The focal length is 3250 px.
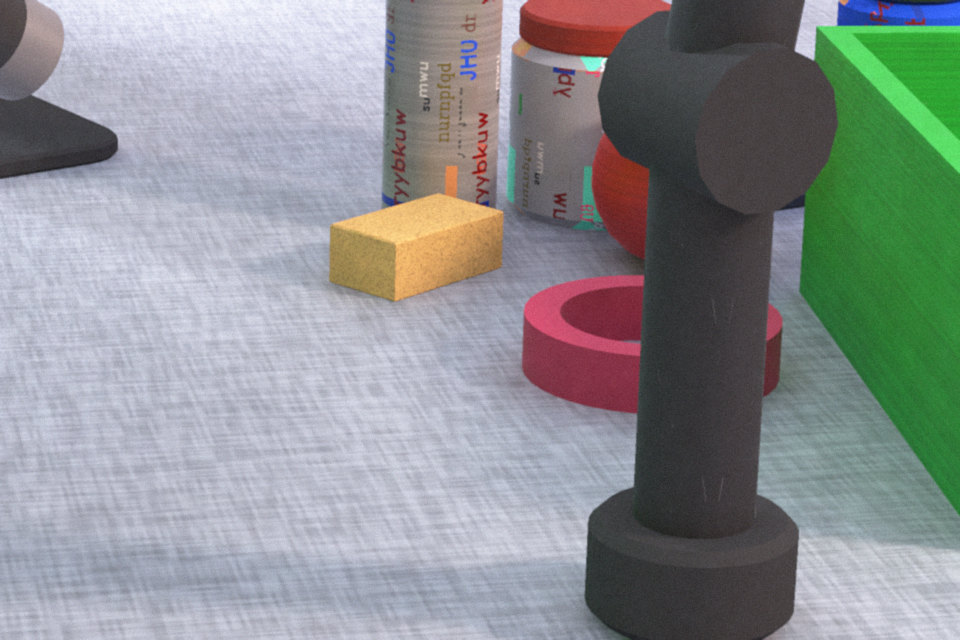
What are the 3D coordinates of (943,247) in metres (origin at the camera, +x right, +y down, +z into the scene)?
(0.172, -0.027, 1.203)

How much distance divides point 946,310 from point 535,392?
0.183 metres

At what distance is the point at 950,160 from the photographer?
119.8cm

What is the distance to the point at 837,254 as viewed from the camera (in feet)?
4.478

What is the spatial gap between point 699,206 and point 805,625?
15.5 centimetres

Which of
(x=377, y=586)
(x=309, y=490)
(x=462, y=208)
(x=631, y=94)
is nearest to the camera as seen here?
(x=631, y=94)

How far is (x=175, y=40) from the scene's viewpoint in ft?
6.041

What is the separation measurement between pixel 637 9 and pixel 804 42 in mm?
385

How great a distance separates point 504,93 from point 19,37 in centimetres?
83.3

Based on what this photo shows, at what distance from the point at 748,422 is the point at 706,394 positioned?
0.020 metres

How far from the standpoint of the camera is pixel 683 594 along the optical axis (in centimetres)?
105.6

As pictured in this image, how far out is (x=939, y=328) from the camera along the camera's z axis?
1.210m

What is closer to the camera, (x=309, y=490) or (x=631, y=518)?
(x=631, y=518)

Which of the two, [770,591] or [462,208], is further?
[462,208]

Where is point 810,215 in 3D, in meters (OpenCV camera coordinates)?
(0.144, -0.045, 1.412)

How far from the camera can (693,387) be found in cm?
104.9

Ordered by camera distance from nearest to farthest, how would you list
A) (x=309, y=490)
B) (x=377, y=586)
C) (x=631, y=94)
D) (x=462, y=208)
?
(x=631, y=94) < (x=377, y=586) < (x=309, y=490) < (x=462, y=208)

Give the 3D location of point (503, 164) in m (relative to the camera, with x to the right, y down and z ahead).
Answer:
(0.012, -0.077, 1.617)

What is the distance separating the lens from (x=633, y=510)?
1082 millimetres

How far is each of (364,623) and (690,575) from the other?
0.364 ft

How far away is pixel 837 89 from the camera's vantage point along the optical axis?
1.361m

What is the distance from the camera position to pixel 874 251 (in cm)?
130.4
